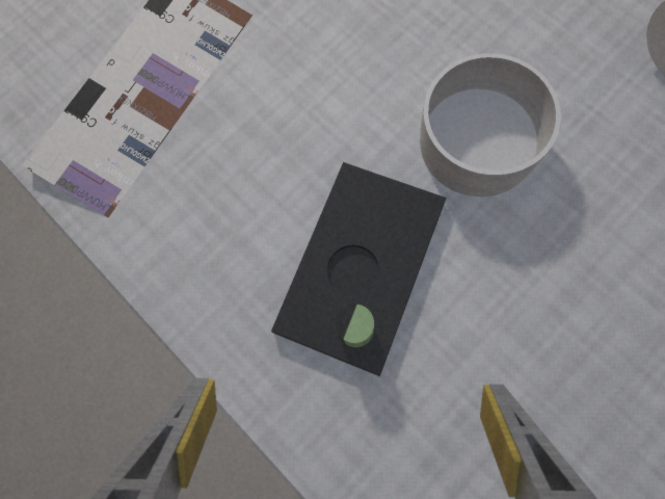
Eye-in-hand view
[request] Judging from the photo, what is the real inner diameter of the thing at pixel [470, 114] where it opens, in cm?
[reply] 6.3 centimeters
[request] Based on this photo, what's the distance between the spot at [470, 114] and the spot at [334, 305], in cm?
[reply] 13.2 centimeters
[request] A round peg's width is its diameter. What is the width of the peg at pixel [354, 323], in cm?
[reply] 1.8 centimeters
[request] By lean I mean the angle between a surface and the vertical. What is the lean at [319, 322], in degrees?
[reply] 90 deg
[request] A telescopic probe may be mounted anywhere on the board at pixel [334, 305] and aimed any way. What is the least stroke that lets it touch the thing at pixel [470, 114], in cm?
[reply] 0.8 centimeters
